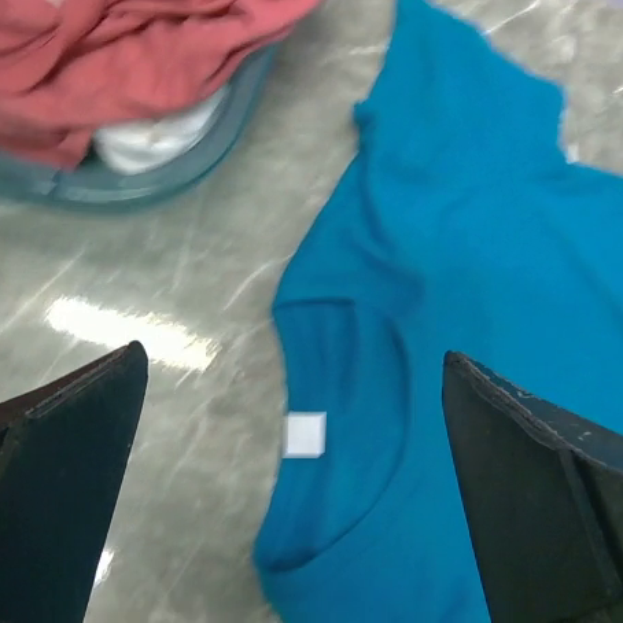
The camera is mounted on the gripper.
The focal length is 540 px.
**Which side of the image would the small white tag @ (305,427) move toward on its way to the teal-blue t-shirt @ (597,287), the left or the right?
(A) left (B) right**
(B)

**vertically in the picture, does the teal-blue t-shirt @ (597,287) go down or up to reach the small white tag?
(A) up (B) down**
(B)

**Does the width of the small white tag exceed 5 cm?
(A) No (B) Yes**
(A)

